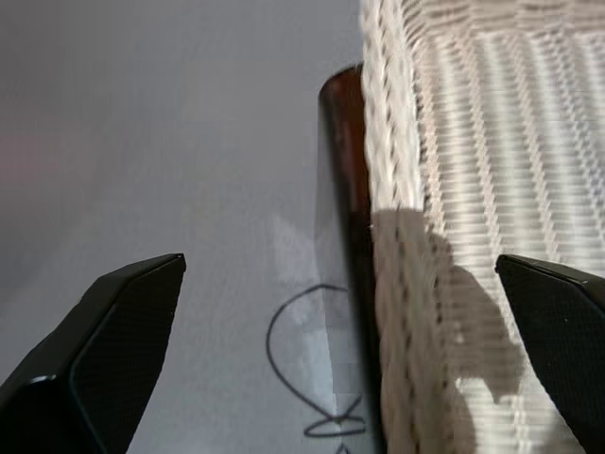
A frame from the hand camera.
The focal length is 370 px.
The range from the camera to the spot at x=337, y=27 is 23.5 inches.
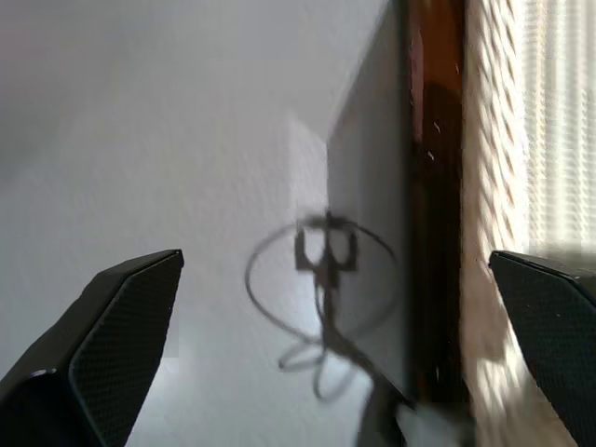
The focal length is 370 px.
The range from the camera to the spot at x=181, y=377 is 22.4 inches.
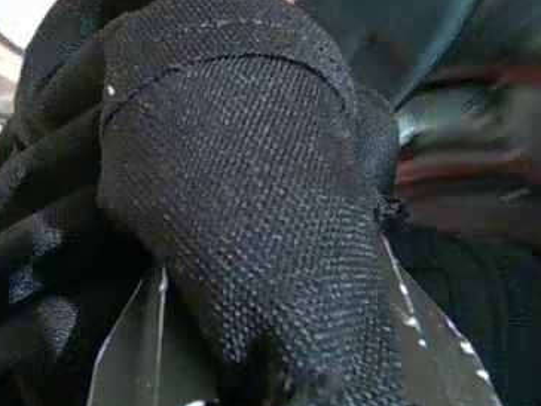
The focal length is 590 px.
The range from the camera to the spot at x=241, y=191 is 3.0 inches.
